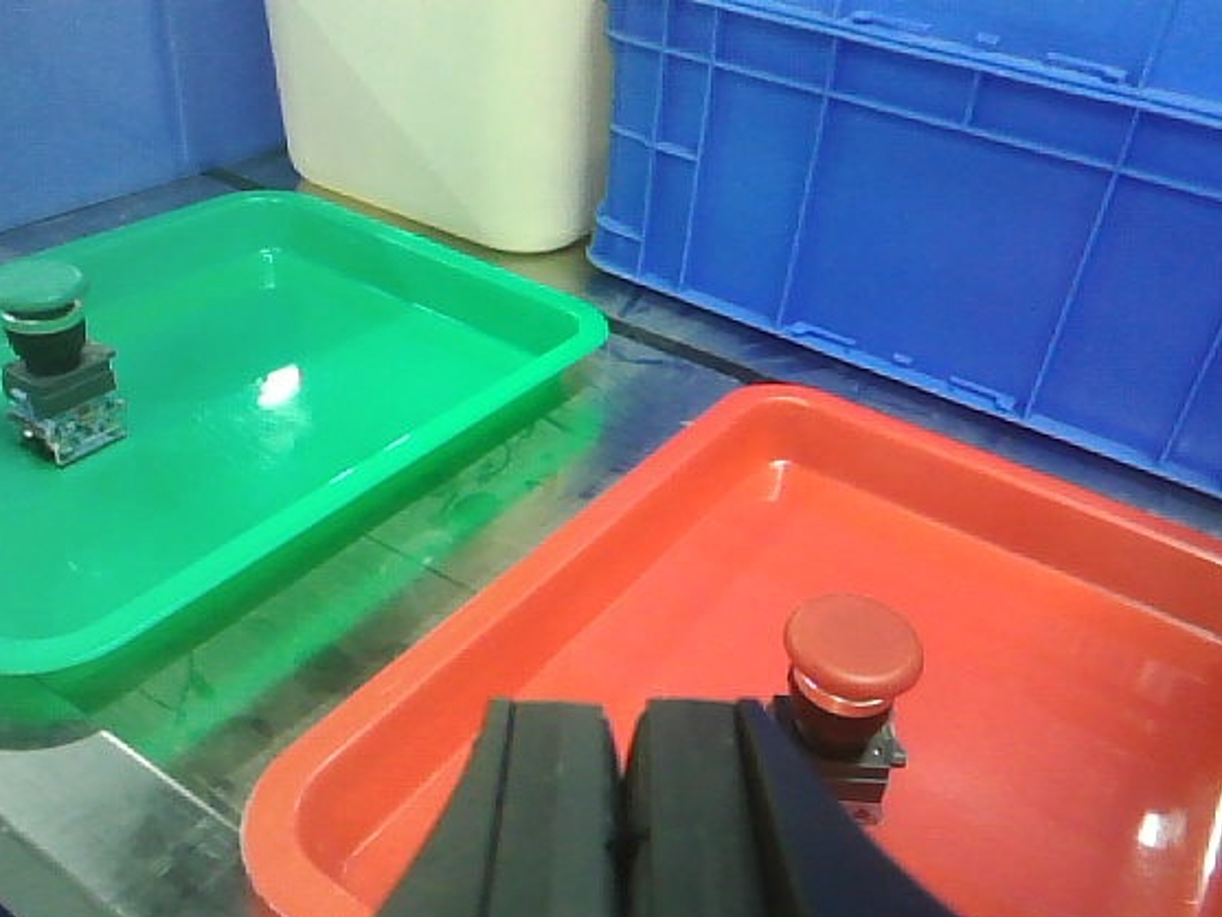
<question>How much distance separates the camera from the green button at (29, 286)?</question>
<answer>around 41.8 cm</answer>
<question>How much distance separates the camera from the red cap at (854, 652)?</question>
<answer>around 29.4 cm</answer>
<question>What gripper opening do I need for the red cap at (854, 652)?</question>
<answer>around 3.6 cm</answer>
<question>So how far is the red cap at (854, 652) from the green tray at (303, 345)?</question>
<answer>around 36.4 cm</answer>
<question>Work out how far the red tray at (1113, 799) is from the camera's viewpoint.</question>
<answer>around 35.6 cm</answer>
